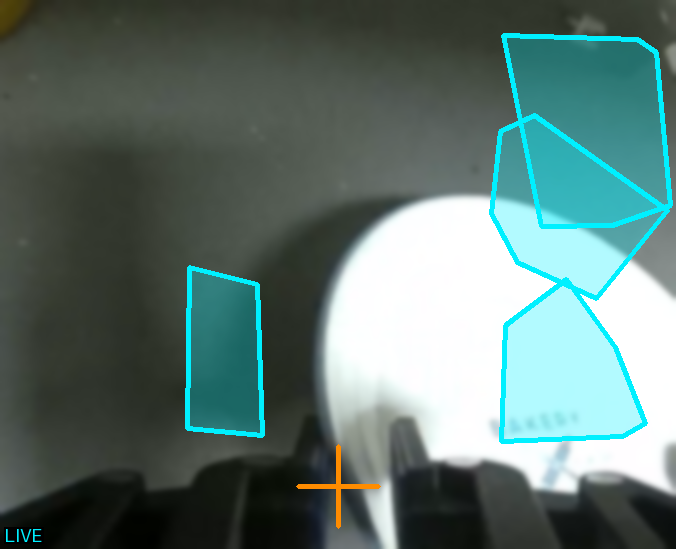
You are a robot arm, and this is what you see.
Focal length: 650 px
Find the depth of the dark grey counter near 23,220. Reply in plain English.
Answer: As far as I can tell, the dark grey counter near 23,220 is 207mm from the camera.
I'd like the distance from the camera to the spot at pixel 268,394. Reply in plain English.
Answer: Seen from the camera, the spot at pixel 268,394 lies at a depth of 224mm.
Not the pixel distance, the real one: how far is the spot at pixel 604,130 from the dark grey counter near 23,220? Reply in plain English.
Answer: As the crow flies, the spot at pixel 604,130 to the dark grey counter near 23,220 is 313mm.
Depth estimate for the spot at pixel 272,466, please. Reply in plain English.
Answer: The range from the camera to the spot at pixel 272,466 is 105mm.
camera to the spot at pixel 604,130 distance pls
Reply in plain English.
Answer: The distance from the camera to the spot at pixel 604,130 comes out to 354mm.
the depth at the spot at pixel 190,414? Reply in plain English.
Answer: The spot at pixel 190,414 appears at a camera distance of 211mm.
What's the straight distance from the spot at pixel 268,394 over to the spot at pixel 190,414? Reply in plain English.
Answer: The actual distance between the spot at pixel 268,394 and the spot at pixel 190,414 is close to 29mm.
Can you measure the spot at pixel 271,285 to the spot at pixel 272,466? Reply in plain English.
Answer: A string stretched from the spot at pixel 271,285 to the spot at pixel 272,466 would measure 137mm.
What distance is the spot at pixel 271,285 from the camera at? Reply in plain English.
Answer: From the viewpoint of this photo, the spot at pixel 271,285 is 238mm away.
